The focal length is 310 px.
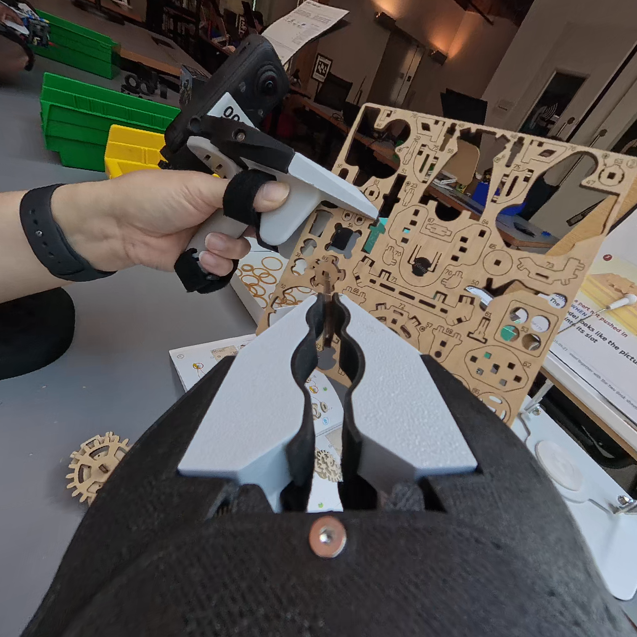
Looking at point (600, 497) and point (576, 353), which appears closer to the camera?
point (576, 353)

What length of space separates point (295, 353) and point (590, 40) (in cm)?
544.1

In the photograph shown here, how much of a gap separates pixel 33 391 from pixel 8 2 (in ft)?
3.70

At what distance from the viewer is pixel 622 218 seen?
0.954ft

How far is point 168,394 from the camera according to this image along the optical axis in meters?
0.30

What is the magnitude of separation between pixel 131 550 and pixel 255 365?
0.05m

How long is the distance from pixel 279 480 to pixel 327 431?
26.4cm

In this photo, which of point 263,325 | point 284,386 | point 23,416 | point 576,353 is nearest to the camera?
point 284,386

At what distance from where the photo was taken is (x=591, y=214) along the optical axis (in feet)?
1.02

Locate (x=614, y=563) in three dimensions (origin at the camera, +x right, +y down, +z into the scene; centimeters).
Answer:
(30.9, 25.5, 30.2)

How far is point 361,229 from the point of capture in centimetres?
20.3

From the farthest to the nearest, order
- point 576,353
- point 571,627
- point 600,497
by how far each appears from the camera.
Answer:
point 600,497
point 576,353
point 571,627

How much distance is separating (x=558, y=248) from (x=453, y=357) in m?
0.26

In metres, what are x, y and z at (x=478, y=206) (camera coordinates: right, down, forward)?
(0.972, -0.679, 1.826)

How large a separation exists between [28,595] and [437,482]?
0.26 metres

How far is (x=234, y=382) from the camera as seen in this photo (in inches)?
3.42

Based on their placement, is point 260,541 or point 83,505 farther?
point 83,505

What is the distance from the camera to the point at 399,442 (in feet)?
0.22

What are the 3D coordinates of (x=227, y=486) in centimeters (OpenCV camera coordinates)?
(-1.8, 3.4, 6.2)

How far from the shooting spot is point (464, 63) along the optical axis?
489.2cm

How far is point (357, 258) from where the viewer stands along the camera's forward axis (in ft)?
0.66

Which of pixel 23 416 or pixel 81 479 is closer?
pixel 81 479

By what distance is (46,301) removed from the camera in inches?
12.56
